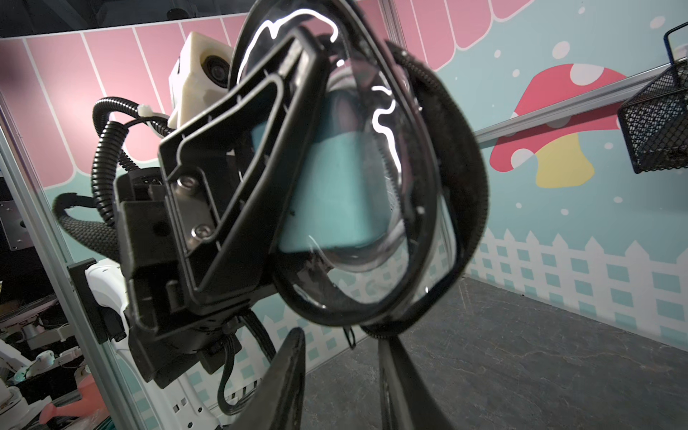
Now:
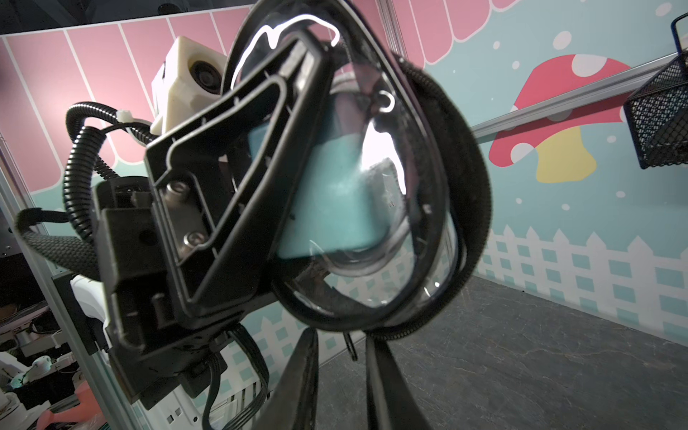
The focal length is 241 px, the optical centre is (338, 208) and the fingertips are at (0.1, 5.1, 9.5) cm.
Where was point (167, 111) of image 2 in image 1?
[181, 106]
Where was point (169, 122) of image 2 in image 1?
[183, 117]
